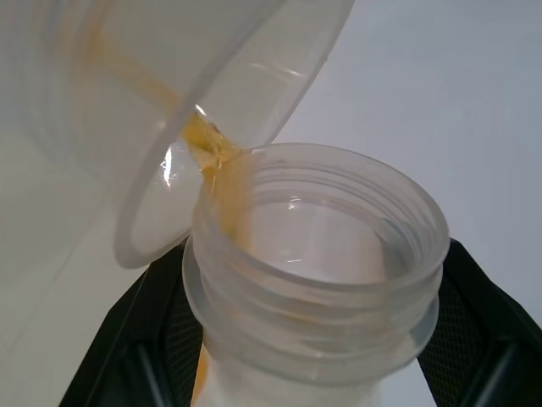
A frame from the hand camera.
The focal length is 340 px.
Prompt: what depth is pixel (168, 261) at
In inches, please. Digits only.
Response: 2.9

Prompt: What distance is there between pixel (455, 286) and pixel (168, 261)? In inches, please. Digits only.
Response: 2.5

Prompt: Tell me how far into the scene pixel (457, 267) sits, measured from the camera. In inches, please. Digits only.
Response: 3.0

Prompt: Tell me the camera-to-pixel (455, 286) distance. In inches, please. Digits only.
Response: 2.8

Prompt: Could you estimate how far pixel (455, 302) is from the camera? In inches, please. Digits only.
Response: 2.8

